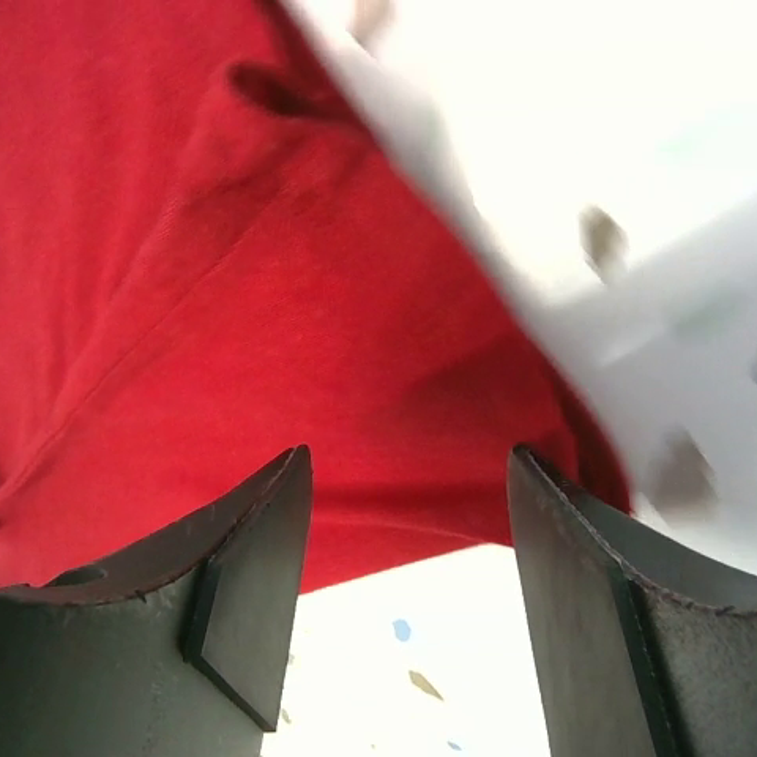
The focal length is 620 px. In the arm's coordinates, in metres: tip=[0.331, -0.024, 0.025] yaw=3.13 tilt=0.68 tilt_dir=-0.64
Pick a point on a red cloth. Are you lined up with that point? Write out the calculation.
Red cloth: at (175, 275)
Spot straight below the gripper: (434, 440)
Gap right in the image ≈ -0.080 m
Gap up in the image ≈ 0.032 m
Image right, in the arm's axes = (cos(yaw), sin(yaw)) = (cos(3.13), sin(3.13)) = (-1.000, 0.012)
Image up, in the arm's axes = (-sin(yaw), cos(yaw)) = (-0.012, -1.000)
Move = gap right × image right + gap up × image up = -0.080 × (-1.000, 0.012) + 0.032 × (-0.012, -1.000) = (0.080, -0.033) m
New position = tip + move = (0.331, -0.024) + (0.080, -0.033) = (0.411, -0.057) m
Distance to move = √(0.080² + (-0.033)²) = 0.087 m
Lined up (within 0.02 m)? 0.087 ≥ 0.02, so no
